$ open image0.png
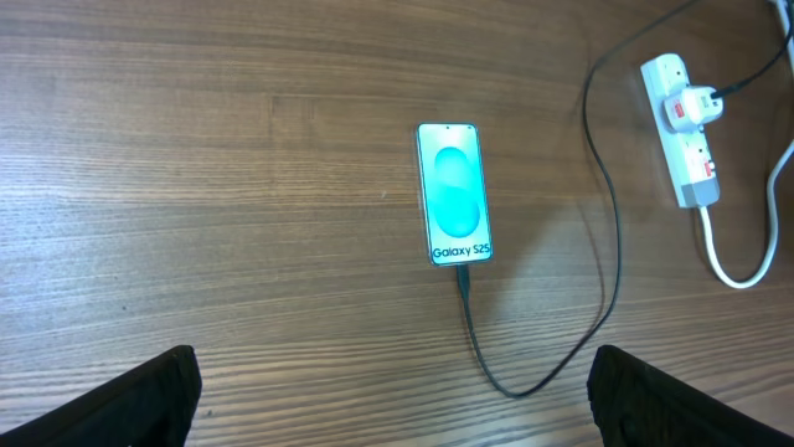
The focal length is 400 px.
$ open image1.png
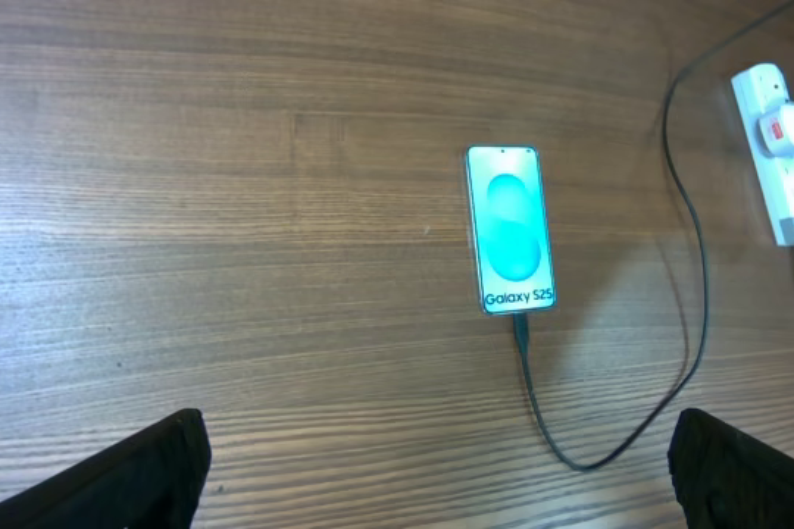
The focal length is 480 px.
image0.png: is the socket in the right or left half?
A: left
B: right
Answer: B: right
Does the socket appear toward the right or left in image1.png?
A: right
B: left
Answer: A: right
